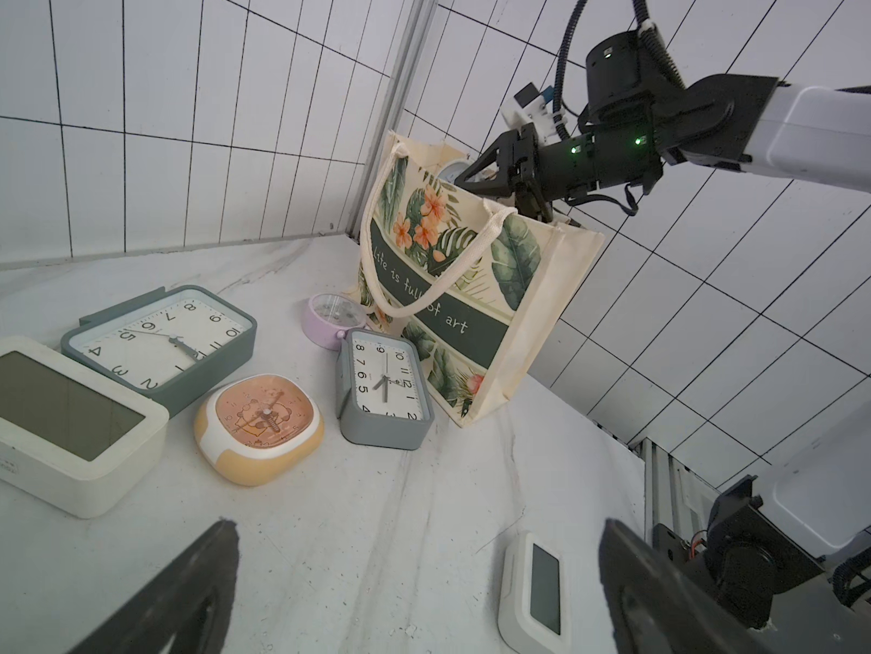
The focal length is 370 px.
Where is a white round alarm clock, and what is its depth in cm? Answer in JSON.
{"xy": [258, 421], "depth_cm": 32.5}
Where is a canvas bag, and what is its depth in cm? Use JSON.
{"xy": [472, 273], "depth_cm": 42.0}
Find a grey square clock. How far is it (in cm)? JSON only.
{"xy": [167, 341], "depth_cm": 35.2}
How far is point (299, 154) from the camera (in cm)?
64.7
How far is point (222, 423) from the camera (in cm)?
30.5
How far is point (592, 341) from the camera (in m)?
0.67
